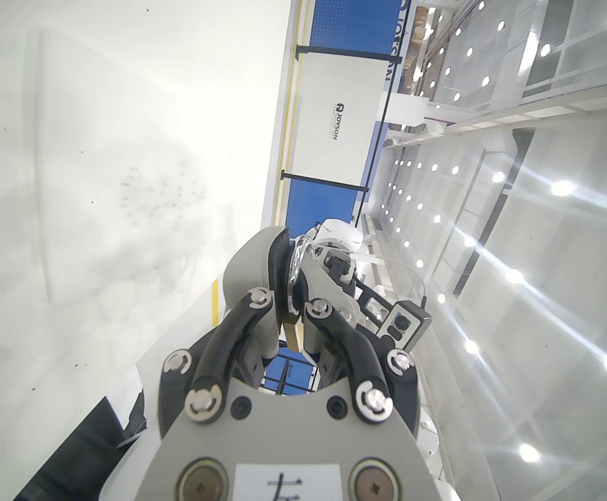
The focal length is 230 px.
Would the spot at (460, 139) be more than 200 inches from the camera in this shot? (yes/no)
yes
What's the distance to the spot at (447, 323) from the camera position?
Roughly 739.5 centimeters from the viewpoint.
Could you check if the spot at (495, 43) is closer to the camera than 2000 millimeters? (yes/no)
no
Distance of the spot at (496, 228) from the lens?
Close to 659.2 centimeters.
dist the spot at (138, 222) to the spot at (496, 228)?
Somewhere around 894.8 centimeters.
